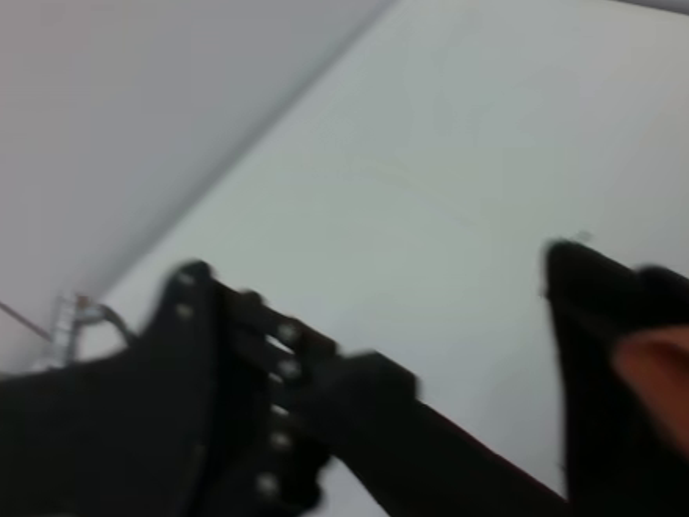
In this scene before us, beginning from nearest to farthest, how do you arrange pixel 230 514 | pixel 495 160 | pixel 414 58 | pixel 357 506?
pixel 230 514 < pixel 357 506 < pixel 495 160 < pixel 414 58

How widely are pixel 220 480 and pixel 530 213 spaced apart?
0.314 meters

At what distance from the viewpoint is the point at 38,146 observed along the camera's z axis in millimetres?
650

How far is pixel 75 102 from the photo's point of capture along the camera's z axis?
0.651 meters

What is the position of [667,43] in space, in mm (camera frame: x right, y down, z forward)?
(180, -120, 518)

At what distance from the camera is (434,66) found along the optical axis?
2.075ft

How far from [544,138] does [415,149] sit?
9.1 cm

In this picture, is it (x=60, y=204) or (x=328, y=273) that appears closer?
(x=328, y=273)

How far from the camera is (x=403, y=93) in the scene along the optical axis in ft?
2.078

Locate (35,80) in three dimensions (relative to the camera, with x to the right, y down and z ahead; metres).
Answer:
(-0.200, -0.116, 0.631)

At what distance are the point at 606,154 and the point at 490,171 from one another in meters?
0.070

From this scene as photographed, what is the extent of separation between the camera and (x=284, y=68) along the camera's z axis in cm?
72.5

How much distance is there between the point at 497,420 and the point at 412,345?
73 millimetres

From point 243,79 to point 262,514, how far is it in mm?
532

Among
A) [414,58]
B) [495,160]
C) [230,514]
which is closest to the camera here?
[230,514]

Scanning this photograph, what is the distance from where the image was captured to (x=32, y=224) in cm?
66.8

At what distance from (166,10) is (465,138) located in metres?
0.236

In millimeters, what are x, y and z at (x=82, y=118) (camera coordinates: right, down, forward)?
(-177, -95, 657)

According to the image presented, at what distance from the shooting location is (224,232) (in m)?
0.653

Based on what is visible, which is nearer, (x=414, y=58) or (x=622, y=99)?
(x=622, y=99)

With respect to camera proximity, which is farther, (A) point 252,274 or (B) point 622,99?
(A) point 252,274

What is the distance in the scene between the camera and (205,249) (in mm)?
652

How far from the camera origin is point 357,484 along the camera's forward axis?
46.2cm
